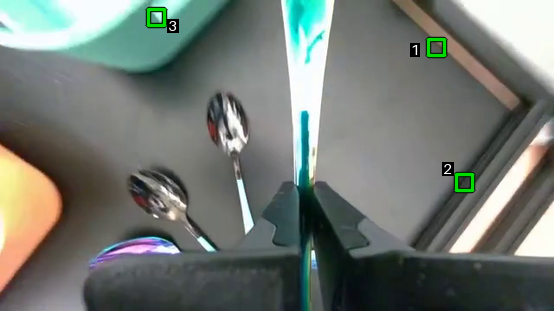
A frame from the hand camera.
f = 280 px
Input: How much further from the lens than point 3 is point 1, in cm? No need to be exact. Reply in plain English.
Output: The front-to-back separation from point 3 back to point 1 is 11 cm.
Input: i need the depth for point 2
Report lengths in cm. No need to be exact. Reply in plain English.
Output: Along the camera's viewing axis, point 2 is 27 cm out.
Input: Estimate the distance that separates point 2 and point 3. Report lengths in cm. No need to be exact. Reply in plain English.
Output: The straight-line distance between point 2 and point 3 is 29 cm.
